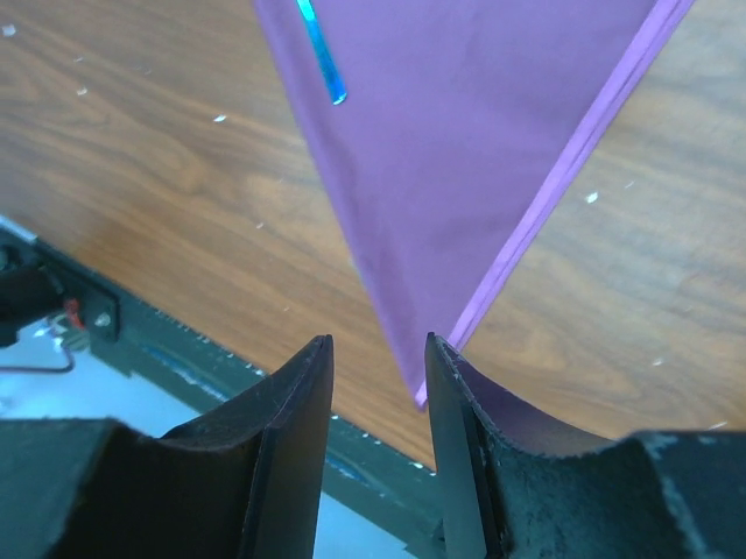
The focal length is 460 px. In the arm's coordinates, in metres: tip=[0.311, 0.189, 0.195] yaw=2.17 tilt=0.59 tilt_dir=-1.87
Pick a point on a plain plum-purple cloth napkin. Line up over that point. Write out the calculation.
Plain plum-purple cloth napkin: pixel (480, 104)
Spot straight below the gripper: (486, 208)
Gap right in the image ≈ -0.009 m
Gap up in the image ≈ 0.065 m
Image right, in the arm's axes = (cos(yaw), sin(yaw)) = (cos(2.17), sin(2.17)) = (-0.564, 0.826)
Image up, in the arm's axes = (-sin(yaw), cos(yaw)) = (-0.826, -0.564)
Move = gap right * image right + gap up * image up = -0.009 * (-0.564, 0.826) + 0.065 * (-0.826, -0.564) = (-0.049, -0.044) m
Goal = tip + move = (0.311, 0.189) + (-0.049, -0.044) = (0.262, 0.145) m
Length of the move = sqrt((-0.049)^2 + (-0.044)^2) = 0.066 m
Lined up before moving (within 0.02 m)? 0.066 >= 0.02, so no
